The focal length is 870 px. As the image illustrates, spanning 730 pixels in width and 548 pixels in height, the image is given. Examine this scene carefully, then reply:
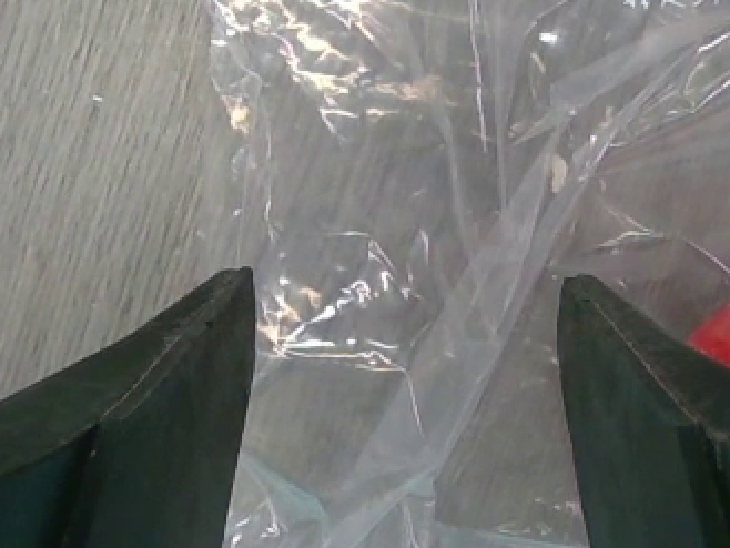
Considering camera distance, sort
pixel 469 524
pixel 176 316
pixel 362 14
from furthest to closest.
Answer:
pixel 469 524, pixel 362 14, pixel 176 316

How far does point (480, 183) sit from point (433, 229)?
18 millimetres

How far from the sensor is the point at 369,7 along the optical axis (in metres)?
0.223

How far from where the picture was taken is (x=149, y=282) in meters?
0.238

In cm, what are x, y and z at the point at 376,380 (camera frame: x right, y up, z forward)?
(0.3, -2.8, 24.2)

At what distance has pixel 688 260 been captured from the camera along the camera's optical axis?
23.4 cm

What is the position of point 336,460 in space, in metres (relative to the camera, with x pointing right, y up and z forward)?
(-0.008, -0.051, 0.246)

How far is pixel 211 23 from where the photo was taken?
8.85 inches

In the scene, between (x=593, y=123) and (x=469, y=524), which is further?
(x=469, y=524)

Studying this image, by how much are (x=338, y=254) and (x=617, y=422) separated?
0.447 ft

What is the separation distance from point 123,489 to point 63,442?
10 mm

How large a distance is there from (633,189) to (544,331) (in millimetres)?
46

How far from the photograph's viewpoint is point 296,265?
0.775ft

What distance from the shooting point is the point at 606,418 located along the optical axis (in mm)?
113

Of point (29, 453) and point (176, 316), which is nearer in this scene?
point (29, 453)

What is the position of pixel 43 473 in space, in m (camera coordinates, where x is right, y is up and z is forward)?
(-0.025, -0.016, 0.072)

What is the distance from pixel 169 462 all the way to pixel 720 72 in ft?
0.609

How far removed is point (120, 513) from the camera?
0.287 feet

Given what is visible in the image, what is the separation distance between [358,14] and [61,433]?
0.541 ft

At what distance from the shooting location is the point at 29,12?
0.225 m

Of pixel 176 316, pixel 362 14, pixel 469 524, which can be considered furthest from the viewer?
pixel 469 524

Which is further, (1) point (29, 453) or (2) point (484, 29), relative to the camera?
(2) point (484, 29)

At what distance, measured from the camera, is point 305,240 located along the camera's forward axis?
235 mm
